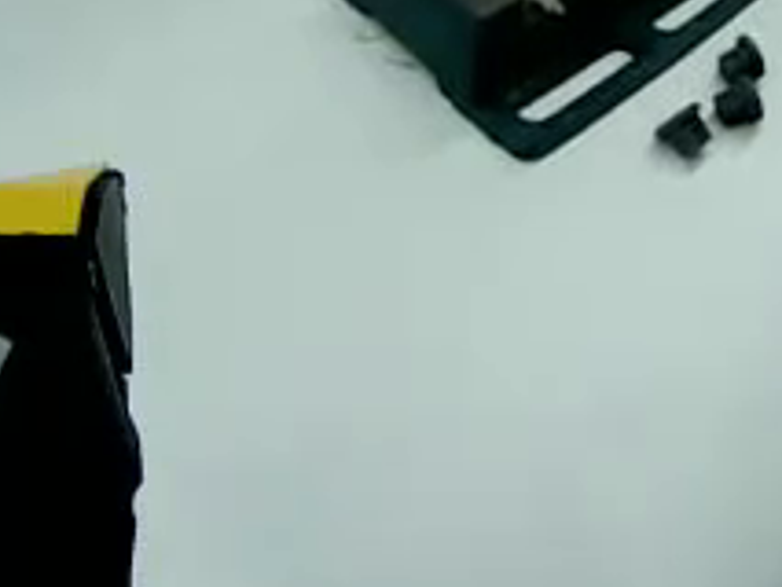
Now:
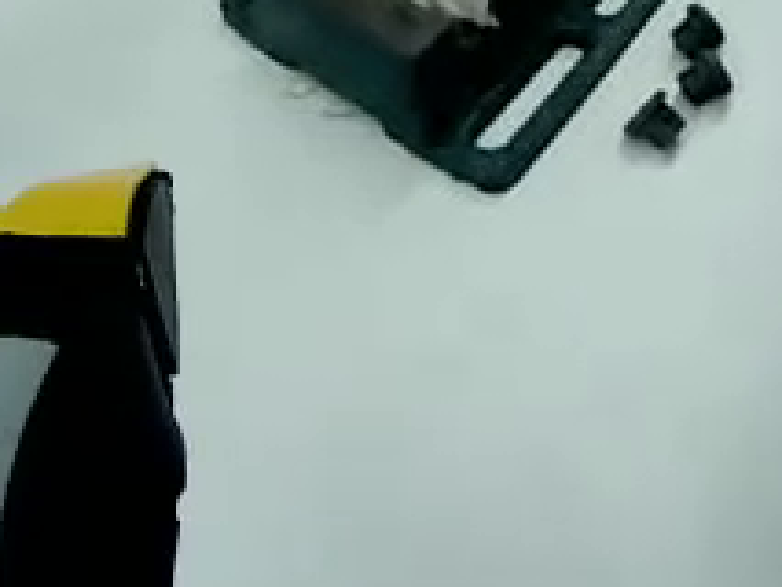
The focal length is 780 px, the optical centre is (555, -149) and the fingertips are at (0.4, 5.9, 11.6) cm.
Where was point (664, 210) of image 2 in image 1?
[684, 211]
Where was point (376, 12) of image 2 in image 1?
out of view
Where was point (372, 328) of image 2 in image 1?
[386, 255]
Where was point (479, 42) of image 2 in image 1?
[541, 24]
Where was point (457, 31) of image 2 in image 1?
[524, 7]
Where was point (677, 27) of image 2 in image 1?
[725, 53]
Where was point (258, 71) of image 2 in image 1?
[333, 11]
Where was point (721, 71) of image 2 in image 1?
[755, 101]
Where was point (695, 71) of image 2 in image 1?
[732, 95]
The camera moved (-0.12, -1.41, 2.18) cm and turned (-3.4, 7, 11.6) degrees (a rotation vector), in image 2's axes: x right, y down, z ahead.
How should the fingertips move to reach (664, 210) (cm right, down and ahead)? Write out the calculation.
In image 1: (684, 211)
Lens distortion: large, but it has little effect on this depth
Corrected for the turn = (684, 211) rotated by (3.4, -7, -11.6) degrees = (648, 129)
Disparity in y = 129 − 210 = -81 px
Pixels from centre = 129 − (-149) = 278 px
Depth = (focal length × move down − pixels from centre × move ahead) ÷ disparity = (780 × (-1.41) − 278 × 2.18) ÷ (-81) = (-1099.8 − 606.04) ÷ (-81) = -1705.84 ÷ (-81) = 21.1 cm
Right of the camera ≈ 3.2 cm
Down from the camera ≈ 10.6 cm
Offset = (right, down, depth) − fingertips = (3.2, 10.6, 21.1) − (0.4, 5.9, 11.6) = (2.8, 4.7, 9.5) cm
Between the fingers? no
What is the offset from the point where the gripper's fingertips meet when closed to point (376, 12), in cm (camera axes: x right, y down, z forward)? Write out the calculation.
In image 1: out of view, so can't triangulate
Depth ≈ 22.4 cm
Right of the camera ≈ -5.3 cm
Down from the camera ≈ 4.8 cm
Offset = (right, down, depth) − fingertips = (-5.3, 4.8, 22.4) − (0.4, 5.9, 11.6) = (-5.7, -1.1, 10.8) cm
Between the fingers? no
